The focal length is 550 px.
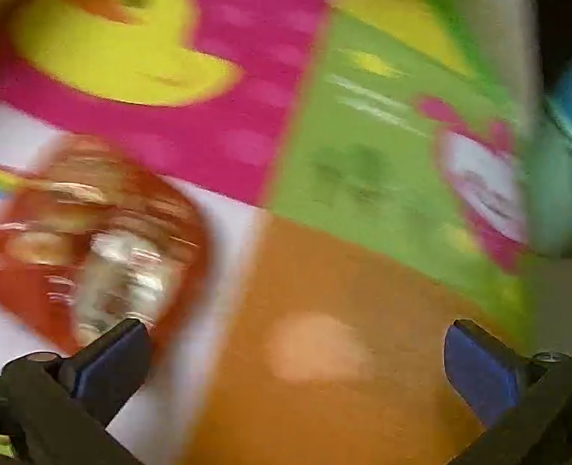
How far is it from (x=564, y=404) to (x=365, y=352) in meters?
0.127

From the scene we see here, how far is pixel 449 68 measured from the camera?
365 mm

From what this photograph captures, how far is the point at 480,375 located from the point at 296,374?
8.7 cm

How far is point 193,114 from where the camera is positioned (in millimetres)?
250

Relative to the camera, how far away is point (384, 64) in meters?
0.341

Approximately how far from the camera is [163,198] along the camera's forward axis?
0.198m

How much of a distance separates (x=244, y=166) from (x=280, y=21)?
13.5 cm

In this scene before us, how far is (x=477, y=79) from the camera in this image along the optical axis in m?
0.369

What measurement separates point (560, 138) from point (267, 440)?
0.999 metres

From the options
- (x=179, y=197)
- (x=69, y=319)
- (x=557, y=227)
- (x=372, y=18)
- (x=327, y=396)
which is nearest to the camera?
(x=69, y=319)

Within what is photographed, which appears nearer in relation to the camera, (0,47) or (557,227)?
(0,47)

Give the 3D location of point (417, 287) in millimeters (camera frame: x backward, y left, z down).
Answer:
(-230, -56, 24)

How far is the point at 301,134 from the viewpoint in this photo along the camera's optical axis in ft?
0.870

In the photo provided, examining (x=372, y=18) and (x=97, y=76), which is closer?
(x=97, y=76)

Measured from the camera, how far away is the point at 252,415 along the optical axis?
0.171 m

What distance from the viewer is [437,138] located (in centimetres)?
30.4

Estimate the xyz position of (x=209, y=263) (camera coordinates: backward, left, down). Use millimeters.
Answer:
(-200, 28, 11)

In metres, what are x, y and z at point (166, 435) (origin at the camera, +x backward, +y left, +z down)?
(-0.159, 0.037, 0.062)

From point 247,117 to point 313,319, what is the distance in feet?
0.354

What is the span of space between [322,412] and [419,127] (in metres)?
0.183

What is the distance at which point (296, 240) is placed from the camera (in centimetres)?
22.2

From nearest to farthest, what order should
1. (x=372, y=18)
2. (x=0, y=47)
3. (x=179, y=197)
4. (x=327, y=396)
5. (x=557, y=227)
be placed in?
(x=327, y=396), (x=179, y=197), (x=0, y=47), (x=372, y=18), (x=557, y=227)

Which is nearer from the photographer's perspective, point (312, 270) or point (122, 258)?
point (122, 258)
